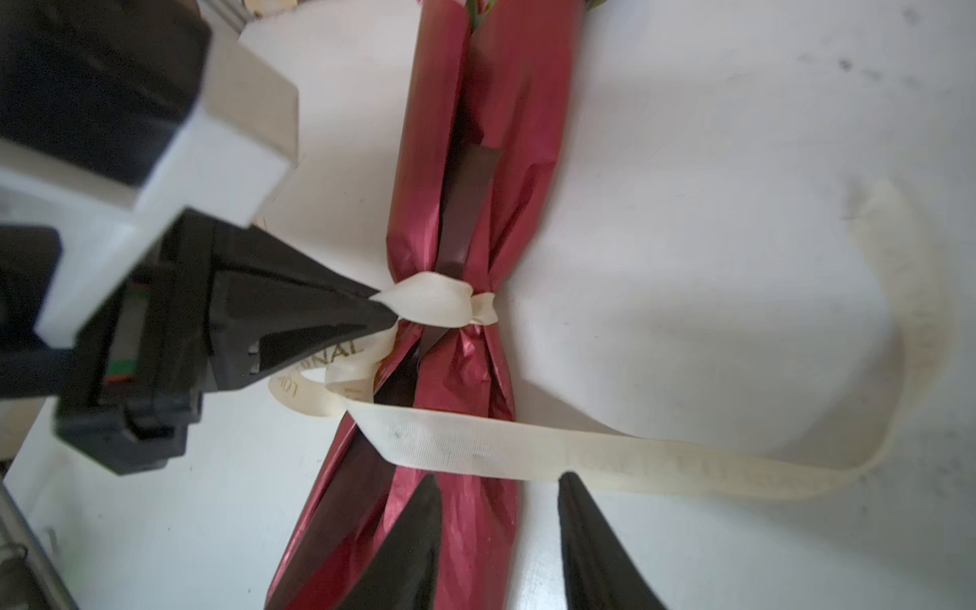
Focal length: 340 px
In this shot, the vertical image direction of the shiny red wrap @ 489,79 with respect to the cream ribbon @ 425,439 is up.
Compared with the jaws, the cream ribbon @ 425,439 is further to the left in the image.
